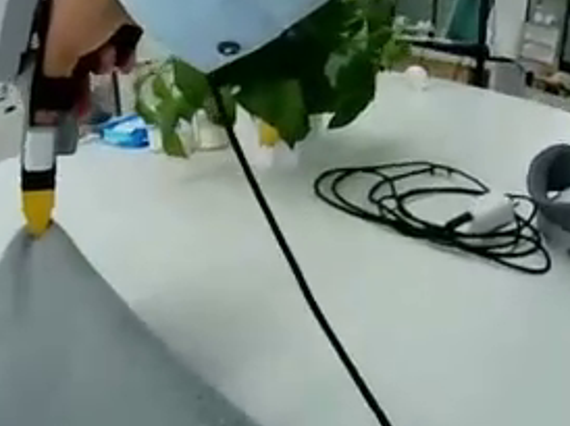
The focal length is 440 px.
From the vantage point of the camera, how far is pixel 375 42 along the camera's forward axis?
22.05 inches

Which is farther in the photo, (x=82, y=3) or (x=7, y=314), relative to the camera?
(x=7, y=314)

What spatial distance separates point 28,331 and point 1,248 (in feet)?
1.059

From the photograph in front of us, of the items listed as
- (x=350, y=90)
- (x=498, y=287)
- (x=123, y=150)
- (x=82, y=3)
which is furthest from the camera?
(x=123, y=150)

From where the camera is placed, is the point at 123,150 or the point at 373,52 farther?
the point at 123,150

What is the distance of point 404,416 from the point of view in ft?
0.840

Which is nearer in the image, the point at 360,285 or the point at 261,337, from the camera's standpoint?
the point at 261,337

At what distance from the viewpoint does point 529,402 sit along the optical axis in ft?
0.836

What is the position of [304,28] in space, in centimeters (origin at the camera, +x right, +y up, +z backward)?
(1.7, 23.4, -52.0)

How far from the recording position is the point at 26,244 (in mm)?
306

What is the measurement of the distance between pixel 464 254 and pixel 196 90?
40.5cm

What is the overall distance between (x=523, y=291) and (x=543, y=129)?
772 mm

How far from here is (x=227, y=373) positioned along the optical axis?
11.79 inches

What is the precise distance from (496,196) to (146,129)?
0.615 metres

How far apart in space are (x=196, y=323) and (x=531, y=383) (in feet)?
0.887

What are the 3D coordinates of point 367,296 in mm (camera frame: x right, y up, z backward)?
(71, -72, -374)

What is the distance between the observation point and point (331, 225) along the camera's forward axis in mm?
490

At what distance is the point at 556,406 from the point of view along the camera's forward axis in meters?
0.249

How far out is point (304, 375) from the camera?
29.5 centimetres

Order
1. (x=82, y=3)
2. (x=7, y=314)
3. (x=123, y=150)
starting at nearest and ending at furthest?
(x=82, y=3), (x=7, y=314), (x=123, y=150)

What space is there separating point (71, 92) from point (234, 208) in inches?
11.43

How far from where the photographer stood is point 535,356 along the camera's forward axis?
0.296 metres

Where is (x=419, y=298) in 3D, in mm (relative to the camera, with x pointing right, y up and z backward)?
(117, -73, -368)
